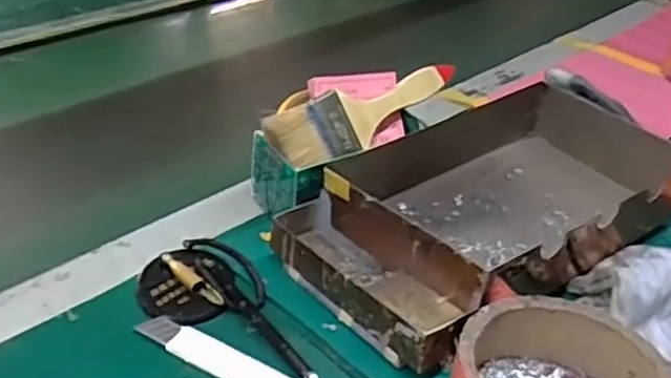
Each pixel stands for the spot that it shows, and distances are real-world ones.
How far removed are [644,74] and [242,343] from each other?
2.150 ft

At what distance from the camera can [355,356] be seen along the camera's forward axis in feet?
1.547

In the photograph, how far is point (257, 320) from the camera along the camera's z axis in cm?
48.5

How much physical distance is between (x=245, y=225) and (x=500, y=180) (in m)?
0.237

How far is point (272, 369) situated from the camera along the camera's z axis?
45.6 cm

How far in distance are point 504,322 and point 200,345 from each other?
20.1cm

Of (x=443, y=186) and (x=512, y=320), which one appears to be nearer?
(x=512, y=320)

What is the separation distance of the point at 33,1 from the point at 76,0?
0.058m

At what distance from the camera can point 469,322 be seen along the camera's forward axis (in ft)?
1.431

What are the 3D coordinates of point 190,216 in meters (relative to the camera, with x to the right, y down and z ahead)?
(-0.119, 0.023, 0.584)

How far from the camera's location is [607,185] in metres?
0.630

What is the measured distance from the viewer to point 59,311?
487 mm

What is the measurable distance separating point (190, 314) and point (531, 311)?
0.229 meters

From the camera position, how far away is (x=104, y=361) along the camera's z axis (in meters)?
0.458

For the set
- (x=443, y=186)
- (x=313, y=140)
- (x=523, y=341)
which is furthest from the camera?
(x=443, y=186)

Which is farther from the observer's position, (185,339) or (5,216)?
(5,216)

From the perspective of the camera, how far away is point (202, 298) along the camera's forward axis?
49.9cm

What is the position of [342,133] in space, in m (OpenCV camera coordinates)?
(0.006, -0.045, 0.589)

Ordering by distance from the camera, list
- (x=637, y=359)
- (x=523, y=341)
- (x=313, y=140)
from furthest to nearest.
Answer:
(x=313, y=140), (x=523, y=341), (x=637, y=359)

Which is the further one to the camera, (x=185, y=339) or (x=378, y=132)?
(x=378, y=132)

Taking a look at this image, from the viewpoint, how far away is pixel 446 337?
46.2 centimetres

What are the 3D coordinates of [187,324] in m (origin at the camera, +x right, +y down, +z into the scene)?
(-0.101, 0.093, 0.483)

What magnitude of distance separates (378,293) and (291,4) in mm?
934
